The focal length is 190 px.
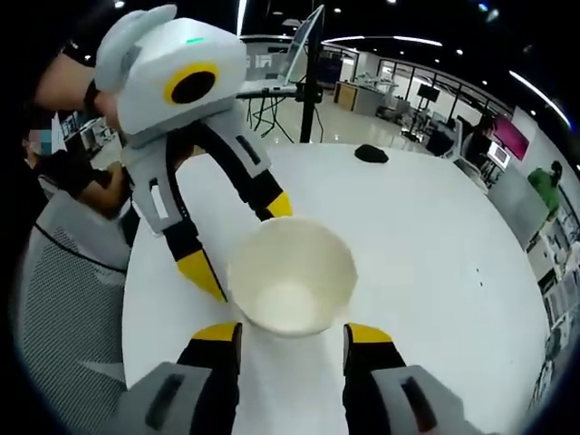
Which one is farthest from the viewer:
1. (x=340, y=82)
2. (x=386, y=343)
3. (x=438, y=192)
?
(x=340, y=82)

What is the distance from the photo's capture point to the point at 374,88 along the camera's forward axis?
348.8cm

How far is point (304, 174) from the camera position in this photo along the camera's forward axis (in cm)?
37.4

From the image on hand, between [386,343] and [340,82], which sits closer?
[386,343]

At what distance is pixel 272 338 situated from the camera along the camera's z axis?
0.176 meters

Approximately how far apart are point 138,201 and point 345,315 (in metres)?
0.226

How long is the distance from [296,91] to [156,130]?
1.334 feet

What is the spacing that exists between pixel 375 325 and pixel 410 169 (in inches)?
19.17

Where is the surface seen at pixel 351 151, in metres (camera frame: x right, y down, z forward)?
(0.166, -0.218, 0.479)

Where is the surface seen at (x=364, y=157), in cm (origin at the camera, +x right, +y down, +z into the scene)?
(19.1, -19.1, 44.6)

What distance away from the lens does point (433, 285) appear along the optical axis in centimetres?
22.8

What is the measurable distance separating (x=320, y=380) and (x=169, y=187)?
0.216 meters

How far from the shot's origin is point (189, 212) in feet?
0.927

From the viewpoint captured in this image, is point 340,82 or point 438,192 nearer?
point 438,192

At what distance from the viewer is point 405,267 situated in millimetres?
247

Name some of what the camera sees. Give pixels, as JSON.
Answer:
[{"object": "cup", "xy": [292, 275]}]

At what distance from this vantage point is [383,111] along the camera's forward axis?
364.5 cm

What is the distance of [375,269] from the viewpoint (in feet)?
0.796
